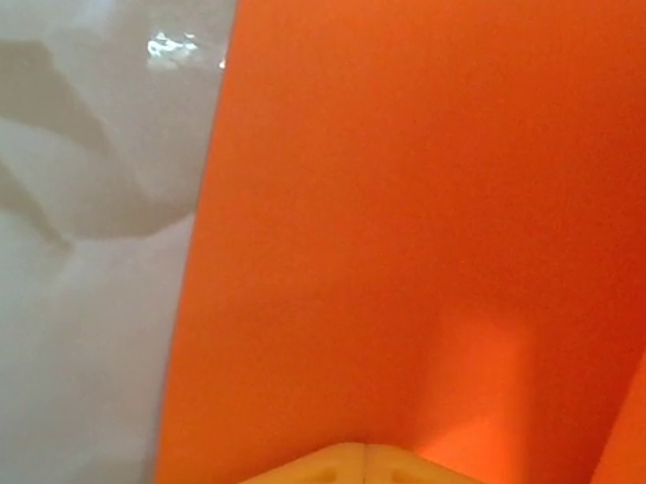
Comparing how far point (x=549, y=446) and point (x=248, y=17) are from the camera, the farther is point (x=549, y=446).
The camera is separated from point (x=510, y=382) by 8.9 cm.
From the lens, the orange paper sheet at (x=463, y=187) is about 7.9 cm away.
Seen from the camera, point (x=501, y=454) lies at a depth of 9.2 cm.
distance from the orange paper sheet at (x=463, y=187) to point (x=248, y=17) is roughly 3.4 cm
The direct distance between point (x=501, y=454) and point (x=549, y=446) works out to 0.9 cm.
The photo places point (x=452, y=220) at a depth of 8.0 cm.
